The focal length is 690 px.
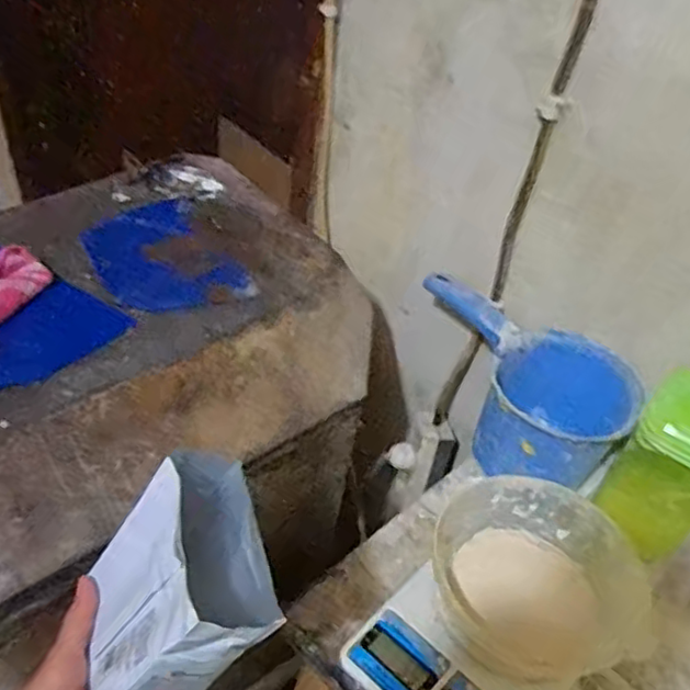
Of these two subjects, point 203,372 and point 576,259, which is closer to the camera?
point 203,372

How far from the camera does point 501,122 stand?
69.2 centimetres

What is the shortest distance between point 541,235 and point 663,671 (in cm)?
41.1

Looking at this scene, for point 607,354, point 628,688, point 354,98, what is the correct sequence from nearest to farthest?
point 628,688 → point 607,354 → point 354,98

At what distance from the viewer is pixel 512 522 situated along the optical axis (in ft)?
2.084

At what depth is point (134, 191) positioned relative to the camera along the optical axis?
2.435ft

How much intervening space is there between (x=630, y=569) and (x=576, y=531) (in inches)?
2.13

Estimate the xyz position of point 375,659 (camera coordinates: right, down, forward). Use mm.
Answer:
(26, 261, 547)

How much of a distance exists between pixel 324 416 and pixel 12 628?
1.087 feet

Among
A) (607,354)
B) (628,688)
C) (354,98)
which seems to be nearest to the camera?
(628,688)

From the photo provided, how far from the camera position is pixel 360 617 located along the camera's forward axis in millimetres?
579

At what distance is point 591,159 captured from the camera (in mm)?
640

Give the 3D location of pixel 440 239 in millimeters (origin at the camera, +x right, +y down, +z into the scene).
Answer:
(104, -112, 812)

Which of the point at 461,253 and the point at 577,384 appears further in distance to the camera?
the point at 461,253

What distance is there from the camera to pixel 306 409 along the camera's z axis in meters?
0.657

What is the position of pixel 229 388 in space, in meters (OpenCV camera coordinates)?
(-0.103, 0.040, 0.608)

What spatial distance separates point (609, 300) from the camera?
0.685m

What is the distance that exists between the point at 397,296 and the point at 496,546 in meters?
0.371

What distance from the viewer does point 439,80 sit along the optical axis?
71.4 centimetres

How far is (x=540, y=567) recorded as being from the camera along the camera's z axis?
0.616m

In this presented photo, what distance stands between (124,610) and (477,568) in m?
0.327

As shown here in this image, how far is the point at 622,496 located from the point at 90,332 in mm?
490
